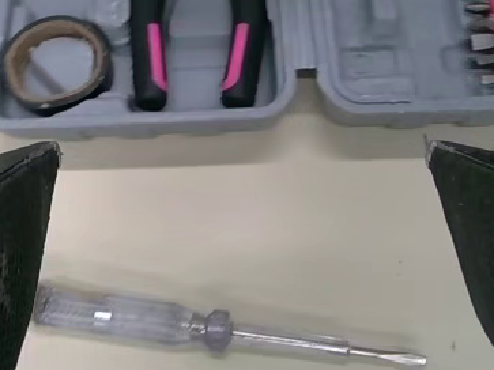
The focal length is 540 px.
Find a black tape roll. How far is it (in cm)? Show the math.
Pixel: (53, 27)
Opposite edges: (5, 83), (109, 42)
Size in the image = √((109 − 5)² + (83 − 42)²) = 112 px
Actual size ≈ 4.2 cm
Depth = focal length × actual size ÷ size in the image = 540 × 4.2 ÷ 112 = 20.2 cm
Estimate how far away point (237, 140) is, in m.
0.207
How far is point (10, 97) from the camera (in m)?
0.207
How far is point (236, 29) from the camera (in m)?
0.204
